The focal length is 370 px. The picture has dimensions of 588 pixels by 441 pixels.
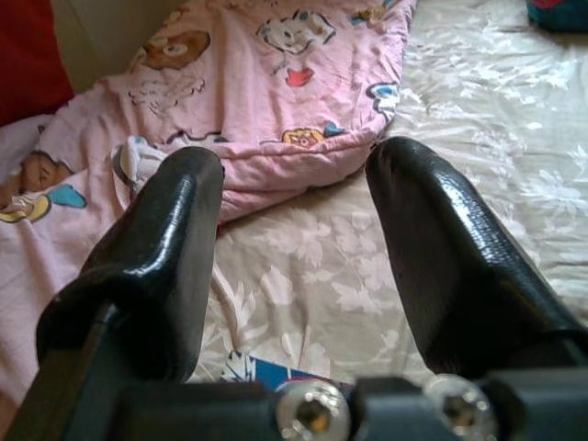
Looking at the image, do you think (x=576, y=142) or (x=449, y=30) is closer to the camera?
(x=576, y=142)

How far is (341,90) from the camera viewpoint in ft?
2.229

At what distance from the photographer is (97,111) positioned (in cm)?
68.3

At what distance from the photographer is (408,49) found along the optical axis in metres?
0.818

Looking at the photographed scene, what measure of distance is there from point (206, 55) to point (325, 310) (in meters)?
0.640

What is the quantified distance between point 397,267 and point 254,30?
0.919 metres

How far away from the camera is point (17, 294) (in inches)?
14.80

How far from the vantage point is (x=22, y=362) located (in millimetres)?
346

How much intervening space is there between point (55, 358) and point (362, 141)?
1.696 feet

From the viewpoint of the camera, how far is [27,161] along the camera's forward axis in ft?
1.883

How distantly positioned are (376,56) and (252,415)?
800 millimetres

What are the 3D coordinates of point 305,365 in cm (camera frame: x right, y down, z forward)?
(1.2, 15.1, 37.5)

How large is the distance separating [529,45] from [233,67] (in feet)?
2.111

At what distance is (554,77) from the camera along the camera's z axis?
708 millimetres

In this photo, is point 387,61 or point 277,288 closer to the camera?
point 277,288

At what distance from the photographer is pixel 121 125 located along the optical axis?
64.1cm

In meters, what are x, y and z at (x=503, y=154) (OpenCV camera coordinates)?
(0.332, -0.099, 0.576)

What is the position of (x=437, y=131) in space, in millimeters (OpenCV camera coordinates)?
(245, -146, 623)

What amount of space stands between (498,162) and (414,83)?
0.254 m

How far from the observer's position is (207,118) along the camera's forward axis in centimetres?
63.5

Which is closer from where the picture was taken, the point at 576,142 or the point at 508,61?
the point at 576,142

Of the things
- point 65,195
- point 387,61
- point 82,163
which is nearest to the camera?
point 65,195

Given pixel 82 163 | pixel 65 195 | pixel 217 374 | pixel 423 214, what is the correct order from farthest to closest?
pixel 82 163 > pixel 65 195 > pixel 217 374 > pixel 423 214
